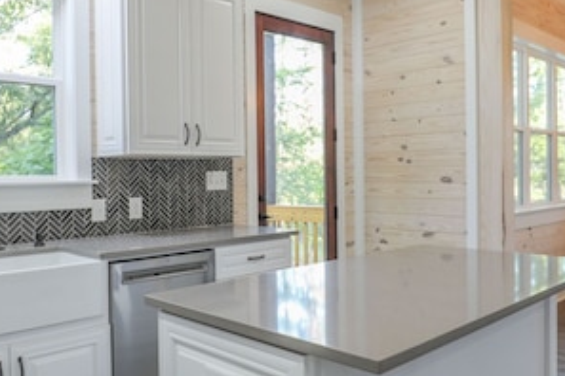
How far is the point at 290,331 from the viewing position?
1.38m

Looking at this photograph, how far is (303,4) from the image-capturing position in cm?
438

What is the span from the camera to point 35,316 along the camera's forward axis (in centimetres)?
244

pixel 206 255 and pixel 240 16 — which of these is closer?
pixel 206 255

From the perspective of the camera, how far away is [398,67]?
454 cm

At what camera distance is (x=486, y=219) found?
4077 millimetres

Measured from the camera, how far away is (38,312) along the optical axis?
2.45 meters

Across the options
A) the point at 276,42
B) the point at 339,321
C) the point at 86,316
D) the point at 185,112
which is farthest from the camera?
the point at 276,42

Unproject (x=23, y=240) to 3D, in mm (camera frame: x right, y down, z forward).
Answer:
(-1318, 265, 2964)

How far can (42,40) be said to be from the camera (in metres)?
3.15

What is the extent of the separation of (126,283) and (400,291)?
4.66 ft

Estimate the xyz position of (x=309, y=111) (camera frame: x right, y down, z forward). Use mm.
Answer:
(208, -603, 4541)

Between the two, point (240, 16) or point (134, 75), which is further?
point (240, 16)

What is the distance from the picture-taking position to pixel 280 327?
1.41m

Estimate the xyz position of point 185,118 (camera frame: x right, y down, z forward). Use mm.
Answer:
(-551, -396, 3301)

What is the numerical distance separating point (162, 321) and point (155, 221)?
1.81 meters

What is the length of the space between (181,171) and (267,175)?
783 millimetres

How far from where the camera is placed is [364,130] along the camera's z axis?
4796 millimetres

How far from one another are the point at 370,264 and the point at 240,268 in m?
1.08

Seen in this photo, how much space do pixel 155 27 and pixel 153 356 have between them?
5.63 feet

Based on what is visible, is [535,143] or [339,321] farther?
[535,143]

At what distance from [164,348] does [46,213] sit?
163cm

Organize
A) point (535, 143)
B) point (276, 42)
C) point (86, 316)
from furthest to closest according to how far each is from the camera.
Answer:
point (535, 143)
point (276, 42)
point (86, 316)
